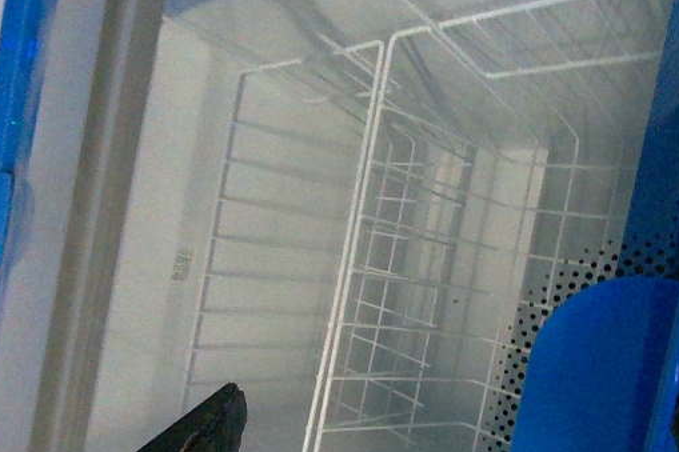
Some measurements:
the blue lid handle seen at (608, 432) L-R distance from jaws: Right by 1.3in
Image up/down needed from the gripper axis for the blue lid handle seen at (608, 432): Down
